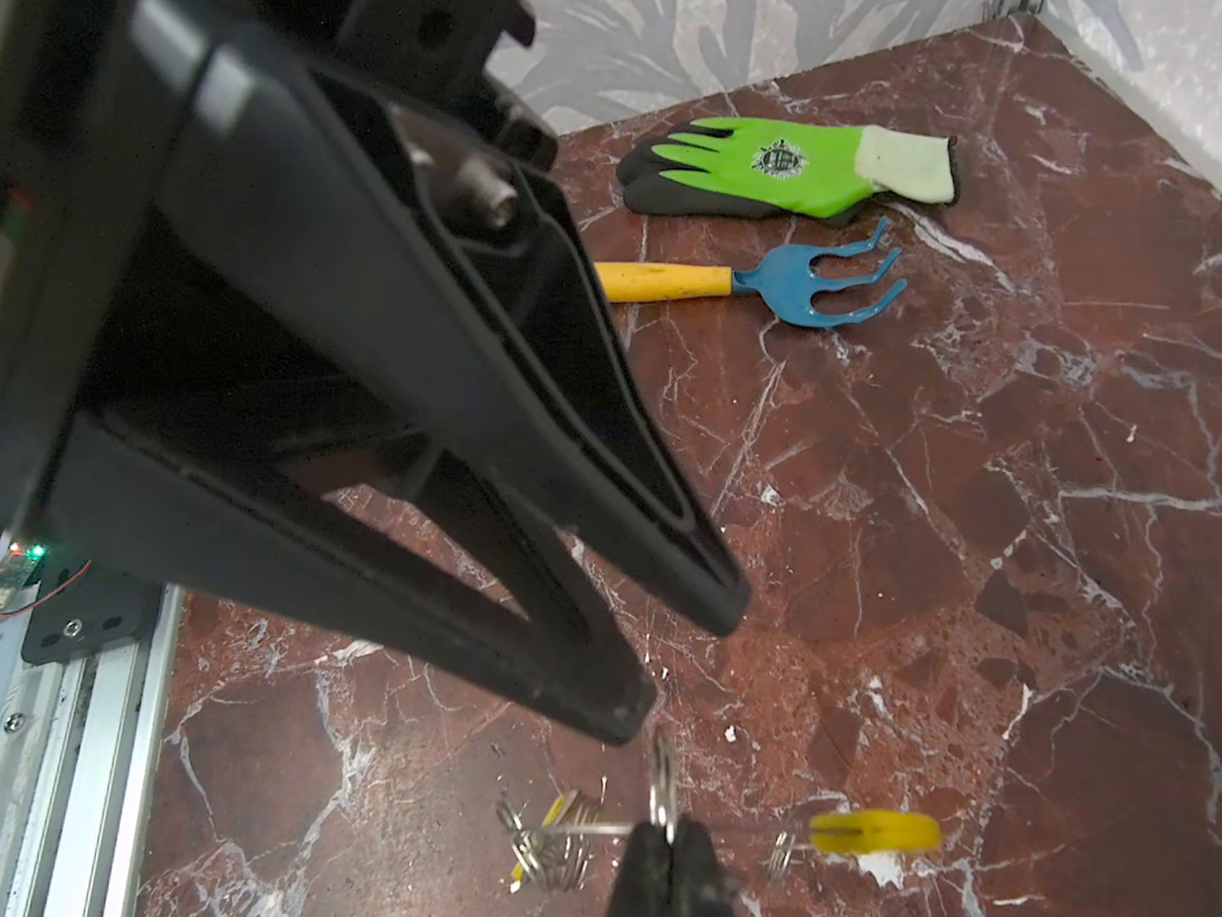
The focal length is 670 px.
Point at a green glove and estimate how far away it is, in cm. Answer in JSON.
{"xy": [720, 165], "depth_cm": 50.3}
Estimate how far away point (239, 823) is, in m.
0.325
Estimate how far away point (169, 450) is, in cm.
8.1
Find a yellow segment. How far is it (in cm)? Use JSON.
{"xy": [635, 281], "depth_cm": 45.3}
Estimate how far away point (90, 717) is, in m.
0.361
